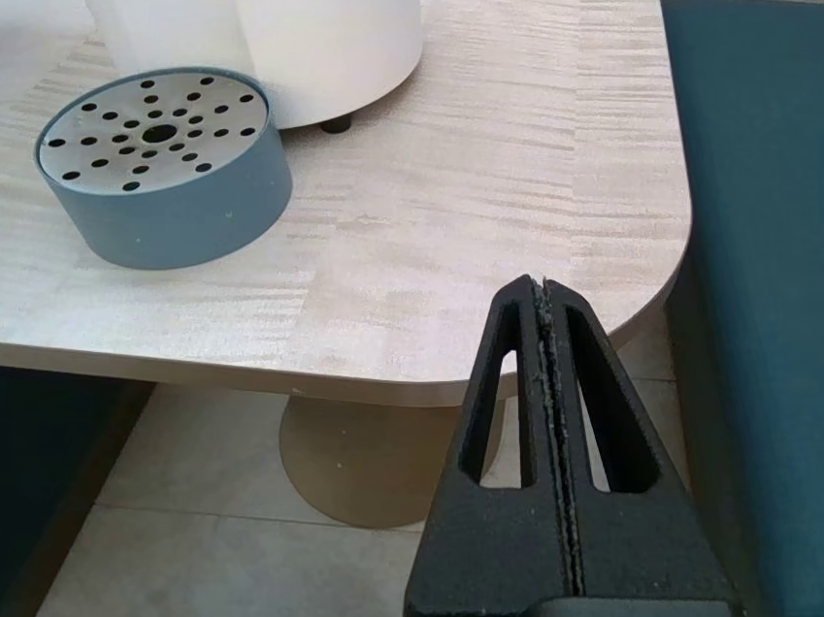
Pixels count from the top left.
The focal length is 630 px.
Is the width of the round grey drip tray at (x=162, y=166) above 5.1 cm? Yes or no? yes
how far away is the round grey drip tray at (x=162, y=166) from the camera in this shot 31.5 cm
